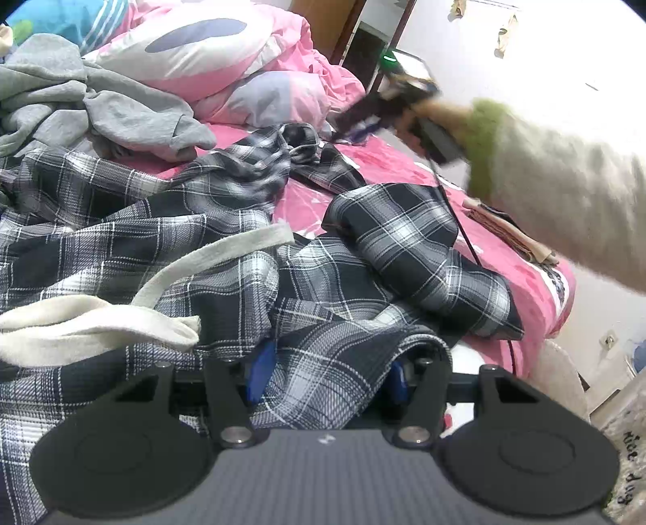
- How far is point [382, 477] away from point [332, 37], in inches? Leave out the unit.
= 121.1
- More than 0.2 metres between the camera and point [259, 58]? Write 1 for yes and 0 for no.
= 1
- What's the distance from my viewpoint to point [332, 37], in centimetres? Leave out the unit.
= 214.8
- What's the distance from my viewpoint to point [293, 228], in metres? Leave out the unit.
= 0.288
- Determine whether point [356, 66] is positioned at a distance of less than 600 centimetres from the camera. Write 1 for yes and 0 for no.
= 1
